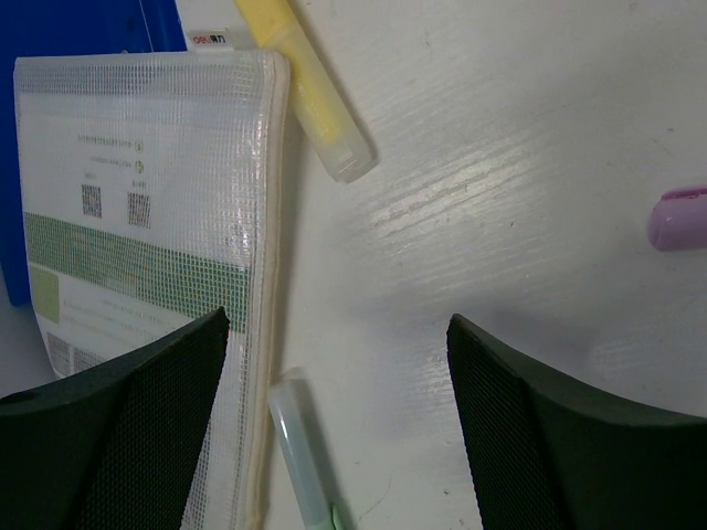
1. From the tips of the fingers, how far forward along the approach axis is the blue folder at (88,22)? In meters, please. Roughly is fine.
Approx. 0.21 meters.
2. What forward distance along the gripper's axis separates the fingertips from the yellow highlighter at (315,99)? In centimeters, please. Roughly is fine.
Approx. 11 centimeters.
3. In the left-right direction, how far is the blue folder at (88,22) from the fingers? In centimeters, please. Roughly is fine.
Left: 16 centimeters.
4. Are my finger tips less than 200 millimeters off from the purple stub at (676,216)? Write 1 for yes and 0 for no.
1
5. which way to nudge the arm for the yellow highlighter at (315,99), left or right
Left.
